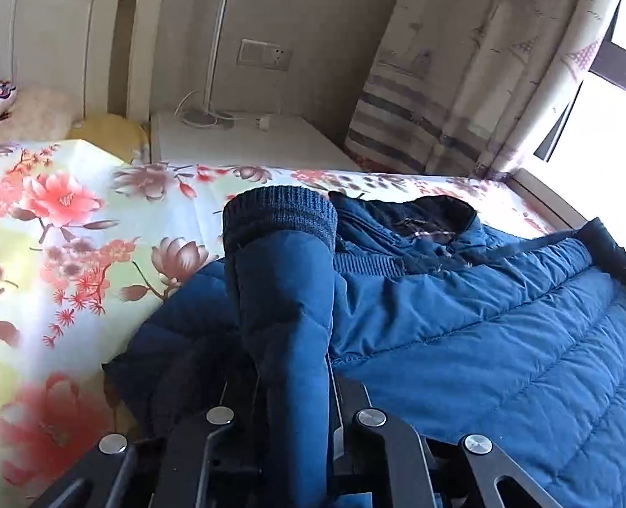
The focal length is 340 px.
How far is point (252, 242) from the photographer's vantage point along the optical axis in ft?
0.40

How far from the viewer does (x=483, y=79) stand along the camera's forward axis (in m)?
0.66

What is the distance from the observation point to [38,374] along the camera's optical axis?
137 millimetres

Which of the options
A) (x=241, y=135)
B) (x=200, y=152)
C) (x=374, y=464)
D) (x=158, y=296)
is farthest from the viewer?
(x=241, y=135)

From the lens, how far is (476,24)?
656 mm

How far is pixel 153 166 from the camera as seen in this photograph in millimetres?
337

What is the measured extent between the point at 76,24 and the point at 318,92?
78.9 centimetres

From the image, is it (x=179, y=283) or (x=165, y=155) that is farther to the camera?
(x=165, y=155)

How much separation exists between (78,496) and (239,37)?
105.1 cm

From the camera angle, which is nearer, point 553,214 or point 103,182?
point 103,182

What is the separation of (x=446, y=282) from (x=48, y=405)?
260 millimetres

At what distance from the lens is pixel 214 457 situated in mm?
67

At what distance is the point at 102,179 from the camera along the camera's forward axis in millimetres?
294

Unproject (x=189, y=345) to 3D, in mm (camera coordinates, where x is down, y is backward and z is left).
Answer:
(48, -168, 64)

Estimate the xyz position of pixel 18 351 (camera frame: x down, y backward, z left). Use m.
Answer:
(0.053, -0.135, 0.165)

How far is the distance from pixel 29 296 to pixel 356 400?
0.21m

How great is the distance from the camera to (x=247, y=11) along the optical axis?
792 mm
